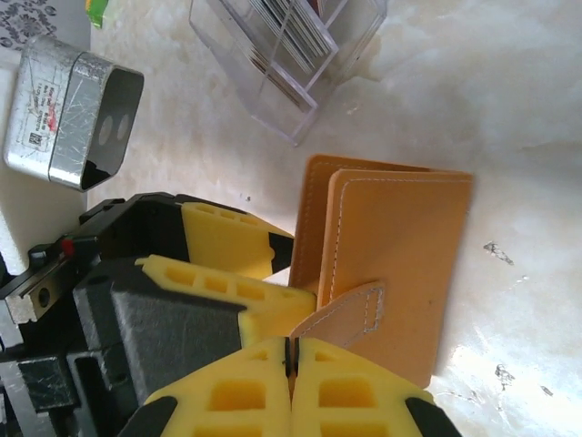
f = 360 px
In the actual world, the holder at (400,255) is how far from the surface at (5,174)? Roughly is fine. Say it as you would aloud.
One hundred forty-one millimetres.

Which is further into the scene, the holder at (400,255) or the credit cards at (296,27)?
The credit cards.

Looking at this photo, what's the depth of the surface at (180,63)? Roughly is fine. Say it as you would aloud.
Three hundred forty-seven millimetres.

